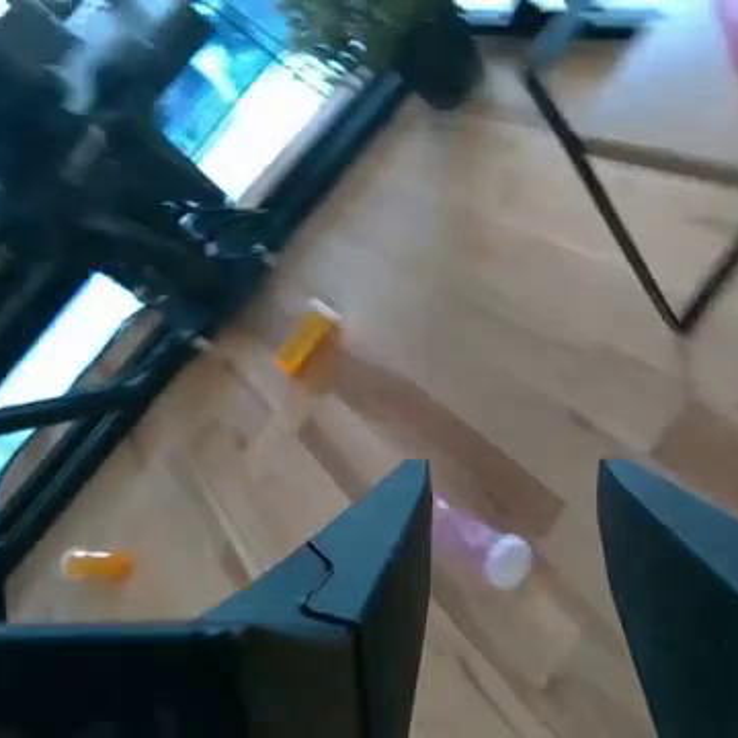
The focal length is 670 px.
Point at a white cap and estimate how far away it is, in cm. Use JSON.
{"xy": [511, 552], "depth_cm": 35.2}
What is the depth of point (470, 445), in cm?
40.6
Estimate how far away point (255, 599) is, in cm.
6.1
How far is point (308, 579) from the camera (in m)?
0.07
